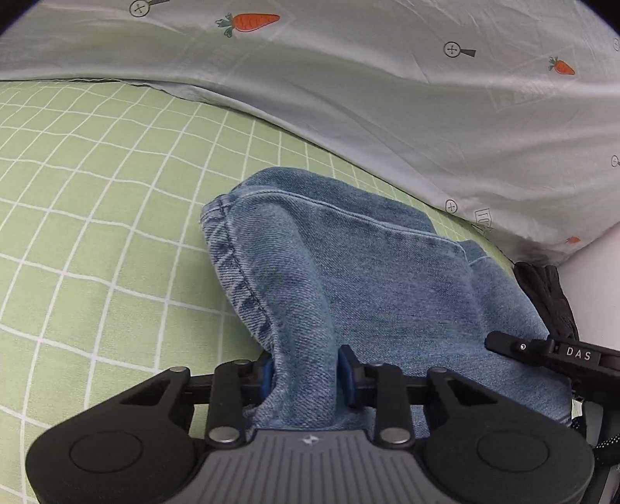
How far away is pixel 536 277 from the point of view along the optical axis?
0.53 m

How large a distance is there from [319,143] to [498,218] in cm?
39.7

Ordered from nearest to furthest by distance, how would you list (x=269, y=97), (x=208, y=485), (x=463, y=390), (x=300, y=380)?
1. (x=208, y=485)
2. (x=463, y=390)
3. (x=300, y=380)
4. (x=269, y=97)

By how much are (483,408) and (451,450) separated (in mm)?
20

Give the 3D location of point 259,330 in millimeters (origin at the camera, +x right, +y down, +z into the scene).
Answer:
(-21, 20, 122)

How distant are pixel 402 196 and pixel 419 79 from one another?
0.19 m

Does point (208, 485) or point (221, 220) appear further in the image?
point (221, 220)

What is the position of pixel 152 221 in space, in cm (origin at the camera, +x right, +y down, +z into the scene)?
(-11.3, -4.5, 18.5)

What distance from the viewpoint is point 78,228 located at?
14.9 cm

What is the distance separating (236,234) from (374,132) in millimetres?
355

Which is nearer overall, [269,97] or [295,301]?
[295,301]

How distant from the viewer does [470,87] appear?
12.11 inches

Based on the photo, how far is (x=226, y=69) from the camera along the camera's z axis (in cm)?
28.0

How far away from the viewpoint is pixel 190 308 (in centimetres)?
17.0

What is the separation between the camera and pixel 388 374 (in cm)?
9.2

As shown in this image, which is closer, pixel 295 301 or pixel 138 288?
pixel 295 301

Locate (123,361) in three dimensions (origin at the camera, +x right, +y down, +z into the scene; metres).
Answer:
(-0.102, 0.043, 0.132)

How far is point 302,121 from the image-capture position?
35.7 cm

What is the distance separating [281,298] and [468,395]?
0.272 ft

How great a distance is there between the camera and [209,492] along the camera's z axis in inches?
1.64

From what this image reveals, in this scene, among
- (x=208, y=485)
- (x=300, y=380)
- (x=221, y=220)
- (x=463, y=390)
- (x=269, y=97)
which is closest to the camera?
(x=208, y=485)

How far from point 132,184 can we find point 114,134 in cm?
7.9

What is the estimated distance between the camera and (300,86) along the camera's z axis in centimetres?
31.8
